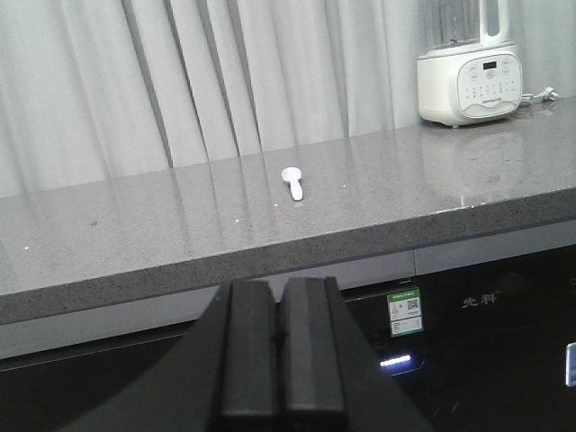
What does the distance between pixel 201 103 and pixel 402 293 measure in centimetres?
73.9

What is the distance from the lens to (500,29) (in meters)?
1.00

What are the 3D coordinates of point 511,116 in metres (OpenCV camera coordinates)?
(0.559, -0.194, 1.074)

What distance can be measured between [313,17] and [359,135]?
0.32 metres

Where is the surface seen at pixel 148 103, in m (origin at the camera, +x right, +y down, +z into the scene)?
(-0.331, -0.239, 1.138)

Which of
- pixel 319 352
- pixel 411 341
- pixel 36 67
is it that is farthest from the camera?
pixel 36 67

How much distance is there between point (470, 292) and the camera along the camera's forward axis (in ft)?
2.04

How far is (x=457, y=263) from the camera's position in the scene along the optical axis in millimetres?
607

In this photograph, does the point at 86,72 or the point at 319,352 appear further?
the point at 86,72

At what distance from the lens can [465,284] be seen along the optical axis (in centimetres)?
61.9

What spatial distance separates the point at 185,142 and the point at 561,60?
1012 millimetres

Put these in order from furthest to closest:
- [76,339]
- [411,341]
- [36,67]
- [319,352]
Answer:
1. [36,67]
2. [411,341]
3. [76,339]
4. [319,352]

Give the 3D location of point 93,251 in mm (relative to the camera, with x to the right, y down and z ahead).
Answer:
(-270, 79, 654)

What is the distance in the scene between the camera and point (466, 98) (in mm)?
994

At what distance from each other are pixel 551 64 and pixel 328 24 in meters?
0.61

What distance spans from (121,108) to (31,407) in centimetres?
74.9

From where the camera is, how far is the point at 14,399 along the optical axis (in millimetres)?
584

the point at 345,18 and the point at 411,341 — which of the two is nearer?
the point at 411,341

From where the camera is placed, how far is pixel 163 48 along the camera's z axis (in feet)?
3.58

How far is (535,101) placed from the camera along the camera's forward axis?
3.866ft

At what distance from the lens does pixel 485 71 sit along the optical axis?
0.98 metres

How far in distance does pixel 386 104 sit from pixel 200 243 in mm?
768

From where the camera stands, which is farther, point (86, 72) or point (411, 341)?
point (86, 72)
